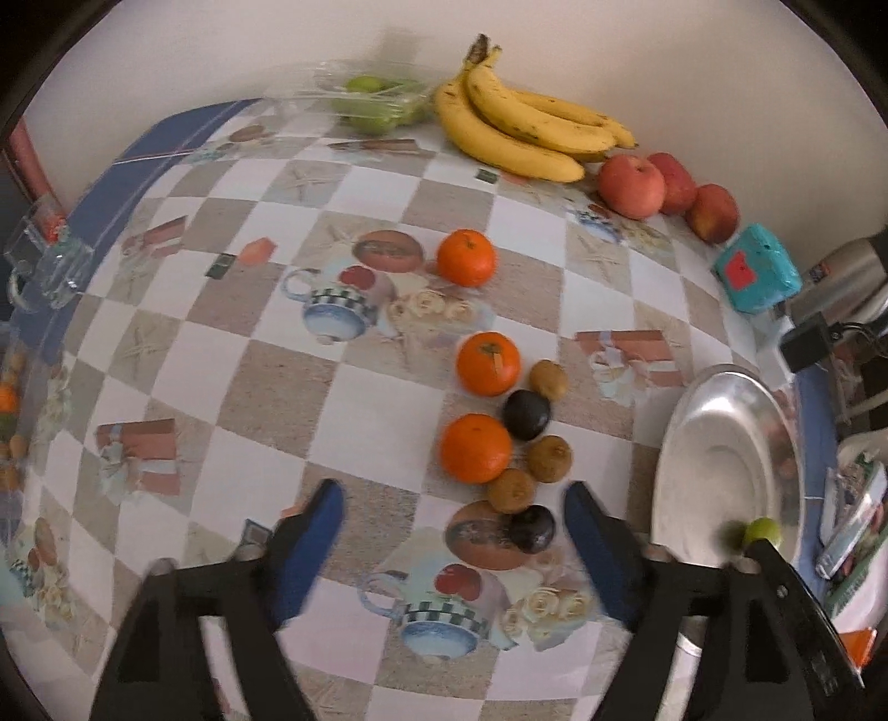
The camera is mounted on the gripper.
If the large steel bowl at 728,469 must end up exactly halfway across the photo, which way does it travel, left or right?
Left.
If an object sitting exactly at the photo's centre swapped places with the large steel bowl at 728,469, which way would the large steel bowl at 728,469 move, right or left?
Left.
